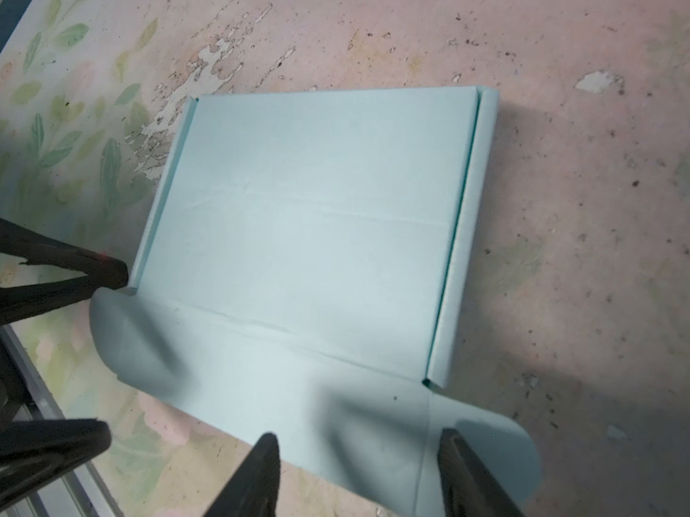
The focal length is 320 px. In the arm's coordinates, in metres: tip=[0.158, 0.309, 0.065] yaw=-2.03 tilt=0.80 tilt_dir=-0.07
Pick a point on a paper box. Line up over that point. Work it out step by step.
Paper box: pixel (311, 204)
Going straight down, the gripper lands at: (366, 438)
Offset right in the picture ≈ -0.021 m
Offset up in the picture ≈ 0.080 m
Picture right, in the arm's axes = (cos(yaw), sin(yaw)) = (cos(-2.03), sin(-2.03)) = (-0.443, -0.896)
Picture up, in the arm's axes = (-sin(yaw), cos(yaw)) = (0.896, -0.443)
Move = offset right × picture right + offset up × picture up = -0.021 × (-0.443, -0.896) + 0.080 × (0.896, -0.443) = (0.081, -0.017) m
Goal = tip + move = (0.158, 0.309) + (0.081, -0.017) = (0.239, 0.292) m
Distance to move = √(0.081² + (-0.017)²) = 0.083 m
Lined up before moving (within 0.02 m)? 0.083 ≥ 0.02, so no
